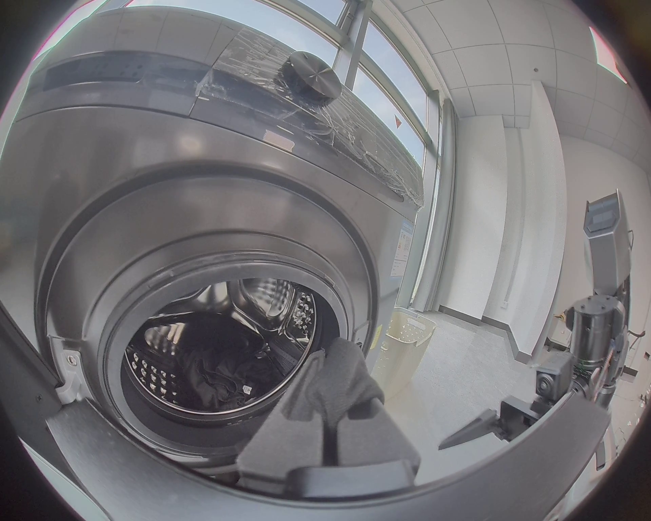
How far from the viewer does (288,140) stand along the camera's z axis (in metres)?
0.130

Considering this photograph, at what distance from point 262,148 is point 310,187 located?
2.21 inches

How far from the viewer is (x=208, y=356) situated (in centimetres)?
32.9

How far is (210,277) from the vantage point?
12.3 cm

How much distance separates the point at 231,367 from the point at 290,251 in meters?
0.361

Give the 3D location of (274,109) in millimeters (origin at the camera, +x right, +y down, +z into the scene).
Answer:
(-40, -121, 111)

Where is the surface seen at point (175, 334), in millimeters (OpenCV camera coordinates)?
(-374, 188, 339)

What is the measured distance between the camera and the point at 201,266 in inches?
4.65

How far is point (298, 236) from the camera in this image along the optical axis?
173mm

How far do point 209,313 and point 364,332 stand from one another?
14.70 inches

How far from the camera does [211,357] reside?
0.331 meters

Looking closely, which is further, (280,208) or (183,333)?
(183,333)

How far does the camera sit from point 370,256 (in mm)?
251

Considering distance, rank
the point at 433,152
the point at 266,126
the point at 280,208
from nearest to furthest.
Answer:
the point at 266,126 → the point at 280,208 → the point at 433,152

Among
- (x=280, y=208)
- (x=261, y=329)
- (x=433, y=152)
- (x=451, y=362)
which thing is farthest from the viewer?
(x=433, y=152)

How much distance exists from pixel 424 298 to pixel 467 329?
0.635 metres

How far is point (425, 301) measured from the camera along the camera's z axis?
190.3 cm

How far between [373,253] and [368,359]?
240 millimetres

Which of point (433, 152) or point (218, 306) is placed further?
point (433, 152)

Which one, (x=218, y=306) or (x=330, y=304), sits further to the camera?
(x=218, y=306)

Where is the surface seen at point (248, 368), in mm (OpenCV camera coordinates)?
(-183, 260, 363)

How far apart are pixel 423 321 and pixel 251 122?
103.4 centimetres

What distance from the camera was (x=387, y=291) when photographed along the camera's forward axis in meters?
0.313
